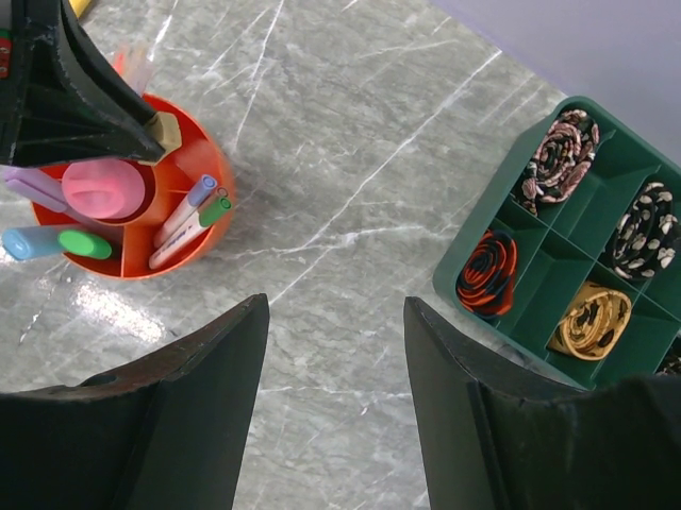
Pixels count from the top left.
is the pink cap on the gripper's right side
Write 1 for yes and 0 for no.
0

Do you know how far the fingertips are from the orange-and-black coil at (487, 271), in millimetres?
308 millimeters

What lateral offset do the fingertips have to make up to be aligned with the mustard coil at (588, 321), in millimetres?
Right: 255 millimeters

how far sideways is the dark green tray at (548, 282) from the tool tip
Use millimetres.
Right: 226 millimeters

